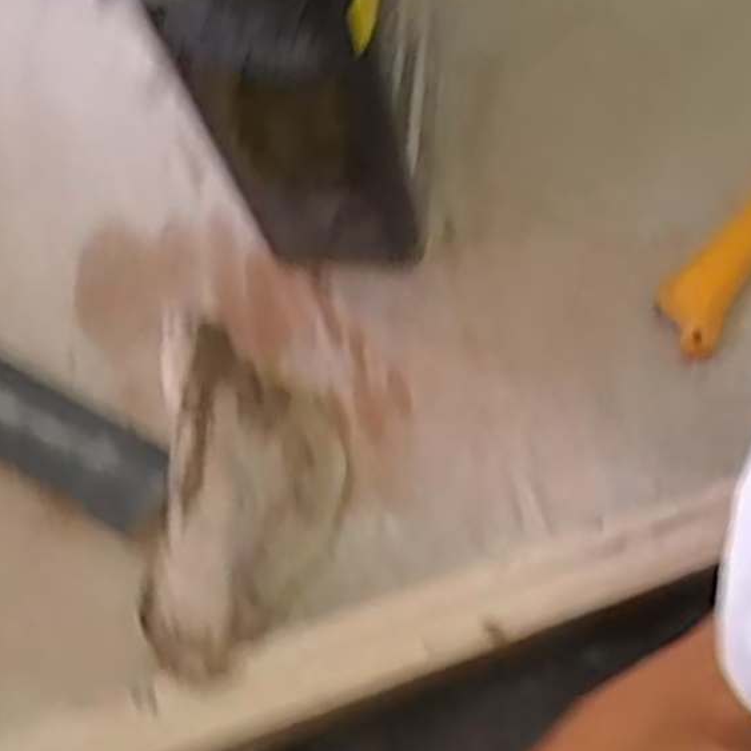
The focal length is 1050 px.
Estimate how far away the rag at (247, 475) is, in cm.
50.8
